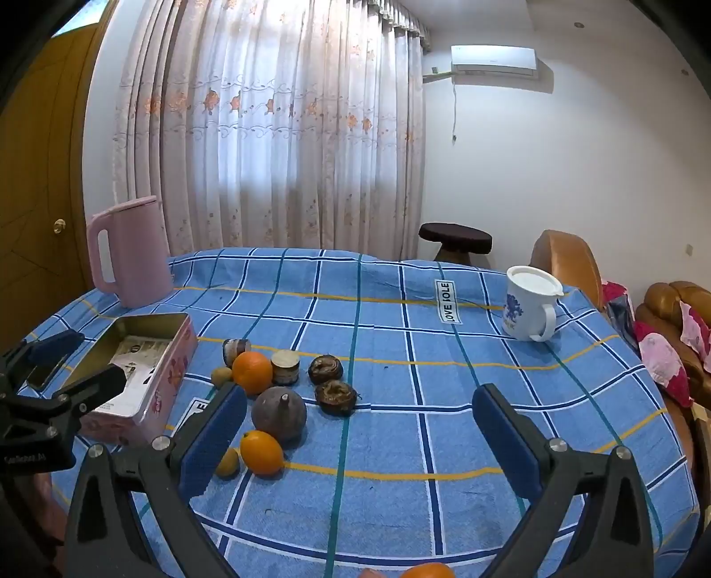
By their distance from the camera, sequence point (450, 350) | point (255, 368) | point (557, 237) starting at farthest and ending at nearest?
point (557, 237) > point (450, 350) > point (255, 368)

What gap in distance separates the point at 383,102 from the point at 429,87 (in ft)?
2.563

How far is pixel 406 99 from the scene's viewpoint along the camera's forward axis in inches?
70.97

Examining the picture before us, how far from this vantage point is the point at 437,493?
0.176 m

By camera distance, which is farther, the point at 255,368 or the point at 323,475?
the point at 255,368

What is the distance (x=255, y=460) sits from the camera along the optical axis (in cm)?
17.9

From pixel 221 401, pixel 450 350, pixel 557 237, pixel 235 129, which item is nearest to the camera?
pixel 221 401

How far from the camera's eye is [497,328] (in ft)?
1.359

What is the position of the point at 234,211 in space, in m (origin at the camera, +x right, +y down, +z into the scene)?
(-0.598, -0.454, 1.161)

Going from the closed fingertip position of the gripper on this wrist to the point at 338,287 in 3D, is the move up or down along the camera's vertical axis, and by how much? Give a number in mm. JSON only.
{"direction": "up", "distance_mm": 69}

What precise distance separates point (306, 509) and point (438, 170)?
267.8 cm

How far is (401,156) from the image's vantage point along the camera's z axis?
6.609 feet

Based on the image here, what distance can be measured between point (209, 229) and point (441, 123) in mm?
2231

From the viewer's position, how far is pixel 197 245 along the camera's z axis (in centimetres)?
105.9

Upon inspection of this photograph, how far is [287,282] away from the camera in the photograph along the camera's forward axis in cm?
49.6

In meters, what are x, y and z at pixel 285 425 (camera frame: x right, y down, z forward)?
(-0.061, 0.100, 0.208)

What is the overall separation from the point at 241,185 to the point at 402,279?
110.8cm

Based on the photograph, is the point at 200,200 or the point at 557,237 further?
the point at 557,237

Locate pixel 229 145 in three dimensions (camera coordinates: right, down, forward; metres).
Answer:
(-0.593, -0.742, 0.995)

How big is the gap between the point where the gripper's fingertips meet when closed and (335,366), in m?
0.173

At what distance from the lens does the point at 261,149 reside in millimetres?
1132

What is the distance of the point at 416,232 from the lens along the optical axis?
8.226ft

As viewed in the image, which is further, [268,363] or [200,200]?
[200,200]

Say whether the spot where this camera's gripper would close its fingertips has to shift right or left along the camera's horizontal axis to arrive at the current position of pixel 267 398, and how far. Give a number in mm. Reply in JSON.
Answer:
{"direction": "left", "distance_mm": 79}

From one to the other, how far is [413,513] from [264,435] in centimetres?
13.3

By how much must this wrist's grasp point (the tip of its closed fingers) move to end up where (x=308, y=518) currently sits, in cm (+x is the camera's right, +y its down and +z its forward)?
(-3.8, 12.2, 2.6)

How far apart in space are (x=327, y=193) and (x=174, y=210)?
2.988ft
